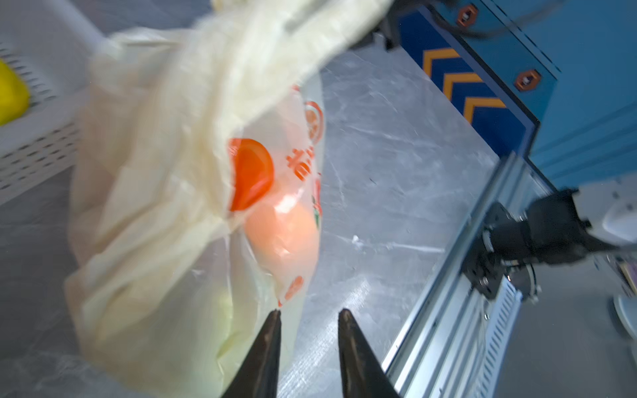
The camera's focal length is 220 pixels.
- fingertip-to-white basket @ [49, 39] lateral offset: 25cm left.
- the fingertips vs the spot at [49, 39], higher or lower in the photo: Lower.
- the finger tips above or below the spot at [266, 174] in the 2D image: Below.
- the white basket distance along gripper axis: 19cm.
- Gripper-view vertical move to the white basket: Up.
